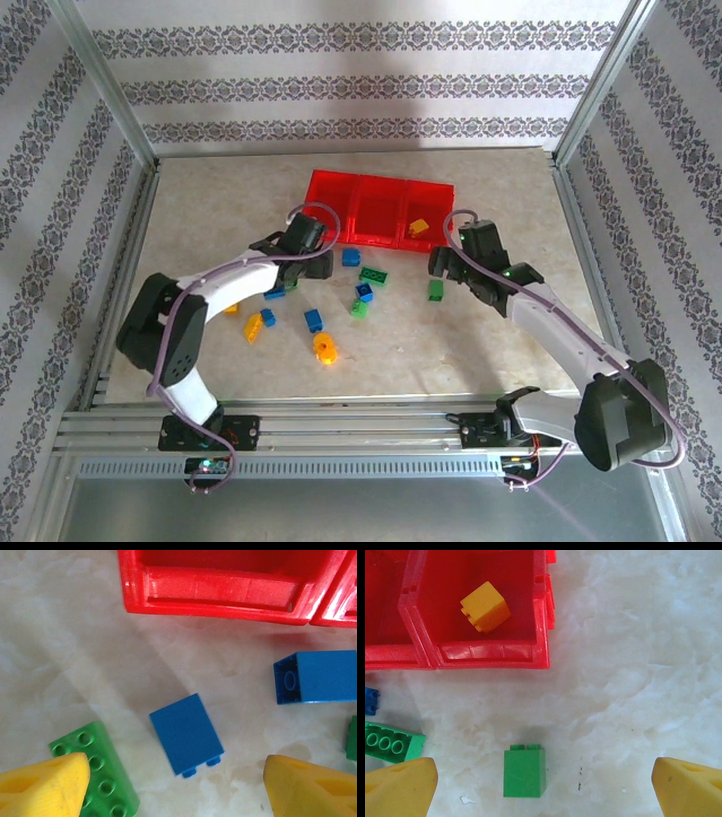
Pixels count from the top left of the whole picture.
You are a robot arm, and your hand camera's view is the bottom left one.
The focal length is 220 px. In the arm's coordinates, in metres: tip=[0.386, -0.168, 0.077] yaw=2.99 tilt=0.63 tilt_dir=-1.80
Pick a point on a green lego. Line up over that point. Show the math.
Green lego: pixel (95, 770)
Going straight down, the gripper lands at: (173, 754)
Gap right in the image ≈ -0.046 m
Gap up in the image ≈ -0.010 m
Image right, in the arm's axes = (cos(yaw), sin(yaw)) = (cos(2.99), sin(2.99)) = (-0.989, 0.151)
Image up, in the arm's axes = (-sin(yaw), cos(yaw)) = (-0.151, -0.989)
Move = gap right × image right + gap up × image up = -0.046 × (-0.989, 0.151) + (-0.010) × (-0.151, -0.989) = (0.047, 0.003) m
Target = tip + move = (0.386, -0.168) + (0.047, 0.003) = (0.433, -0.165) m
Length of the move = √(0.047² + 0.003²) = 0.047 m
Lined up to begin with (within 0.02 m)? 0.047 ≥ 0.02, so no
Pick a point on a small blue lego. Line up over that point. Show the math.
Small blue lego: pixel (187, 734)
Going straight down, the gripper lands at: (173, 754)
Gap right in the image ≈ 0.008 m
Gap up in the image ≈ 0.011 m
Image right, in the arm's axes = (cos(yaw), sin(yaw)) = (cos(2.99), sin(2.99)) = (-0.989, 0.151)
Image up, in the arm's axes = (-sin(yaw), cos(yaw)) = (-0.151, -0.989)
Move = gap right × image right + gap up × image up = 0.008 × (-0.989, 0.151) + 0.011 × (-0.151, -0.989) = (-0.010, -0.010) m
Target = tip + move = (0.386, -0.168) + (-0.010, -0.010) = (0.376, -0.178) m
Length of the move = √((-0.010)² + (-0.010)²) = 0.014 m
Lined up to begin with (within 0.02 m)? 0.014 < 0.02, so yes
